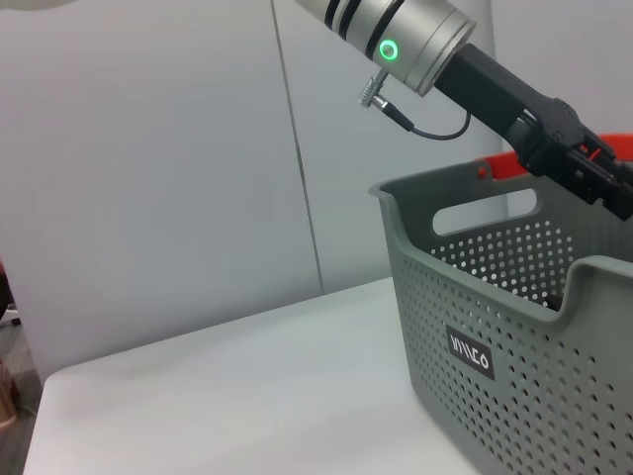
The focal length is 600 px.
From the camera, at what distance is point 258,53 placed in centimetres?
79.5

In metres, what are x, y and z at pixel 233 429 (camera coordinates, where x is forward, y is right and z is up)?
(0.555, -0.082, -0.176)

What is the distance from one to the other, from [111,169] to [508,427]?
0.594 metres

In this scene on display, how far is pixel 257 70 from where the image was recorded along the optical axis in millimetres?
799

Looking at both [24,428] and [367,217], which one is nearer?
[367,217]

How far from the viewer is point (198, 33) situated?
2.513ft

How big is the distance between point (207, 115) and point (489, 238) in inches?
16.14

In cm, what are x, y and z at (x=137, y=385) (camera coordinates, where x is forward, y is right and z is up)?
(68.1, -20.9, -16.5)

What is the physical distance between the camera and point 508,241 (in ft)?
1.952

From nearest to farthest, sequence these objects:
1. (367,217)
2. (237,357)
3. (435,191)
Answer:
(435,191) → (237,357) → (367,217)

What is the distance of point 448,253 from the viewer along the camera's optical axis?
1.903ft

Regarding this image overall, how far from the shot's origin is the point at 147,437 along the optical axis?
570mm

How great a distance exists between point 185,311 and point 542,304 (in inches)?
18.81

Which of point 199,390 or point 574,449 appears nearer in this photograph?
point 574,449

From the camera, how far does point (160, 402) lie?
2.083 ft

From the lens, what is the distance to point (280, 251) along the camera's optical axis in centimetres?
86.9

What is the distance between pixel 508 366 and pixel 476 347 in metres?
0.035

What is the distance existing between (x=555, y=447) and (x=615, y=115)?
45.8 cm

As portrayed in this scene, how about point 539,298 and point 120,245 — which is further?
point 120,245

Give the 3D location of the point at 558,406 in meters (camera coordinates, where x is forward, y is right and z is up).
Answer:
(0.314, 0.122, -0.087)

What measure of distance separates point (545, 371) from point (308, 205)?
0.579 meters

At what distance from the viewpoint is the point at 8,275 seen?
76.2cm

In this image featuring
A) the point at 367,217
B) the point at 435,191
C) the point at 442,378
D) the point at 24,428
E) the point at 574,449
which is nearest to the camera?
the point at 574,449
